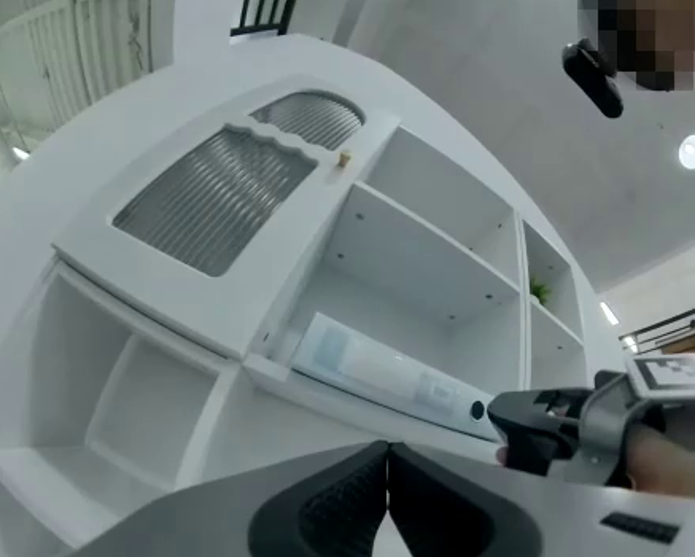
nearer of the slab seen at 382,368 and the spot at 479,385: The slab seen at 382,368.
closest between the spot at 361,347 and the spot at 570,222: The spot at 361,347.
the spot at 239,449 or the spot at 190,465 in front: The spot at 190,465.
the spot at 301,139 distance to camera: 38.9 centimeters.
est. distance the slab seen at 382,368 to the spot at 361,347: 3.1 centimeters.
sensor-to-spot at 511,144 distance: 312.3 centimeters.
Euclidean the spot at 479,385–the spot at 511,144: 426.2 centimeters.
